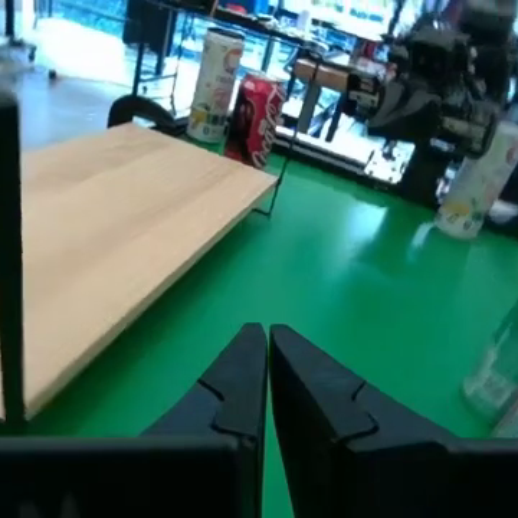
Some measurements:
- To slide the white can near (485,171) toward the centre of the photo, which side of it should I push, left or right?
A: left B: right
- B: right
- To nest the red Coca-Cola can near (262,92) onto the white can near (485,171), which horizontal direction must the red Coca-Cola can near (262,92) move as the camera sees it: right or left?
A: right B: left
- A: right
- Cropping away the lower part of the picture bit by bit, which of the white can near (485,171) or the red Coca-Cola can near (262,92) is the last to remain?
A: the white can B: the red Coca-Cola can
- B: the red Coca-Cola can
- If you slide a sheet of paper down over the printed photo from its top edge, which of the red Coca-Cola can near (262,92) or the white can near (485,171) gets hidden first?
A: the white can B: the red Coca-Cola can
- B: the red Coca-Cola can
